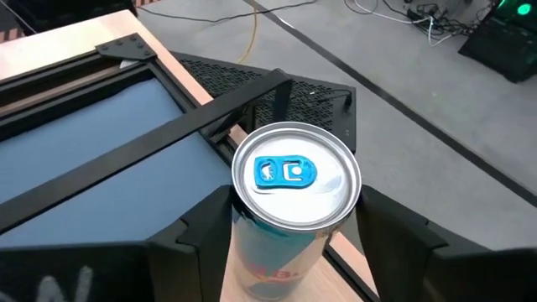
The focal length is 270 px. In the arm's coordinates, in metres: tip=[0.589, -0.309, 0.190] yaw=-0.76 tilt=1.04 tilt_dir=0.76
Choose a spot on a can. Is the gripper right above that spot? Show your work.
Can: pixel (293, 197)
Spot straight below the gripper: (298, 198)
Error right in the picture ≈ -0.004 m
Error up in the picture ≈ -0.005 m
Picture right, in the arm's axes = (cos(yaw), sin(yaw)) = (cos(-0.76), sin(-0.76)) = (0.725, -0.689)
Picture up, in the arm's axes = (-sin(yaw), cos(yaw)) = (0.689, 0.725)
Move = error right × picture right + error up × picture up = -0.004 × (0.725, -0.689) + (-0.005) × (0.689, 0.725) = (-0.006, -0.001) m
Target = tip + move = (0.589, -0.309) + (-0.006, -0.001) = (0.583, -0.310) m
Distance to move = √((-0.006)² + (-0.001)²) = 0.006 m
Lined up (within 0.02 m)? 0.006 < 0.02, so yes
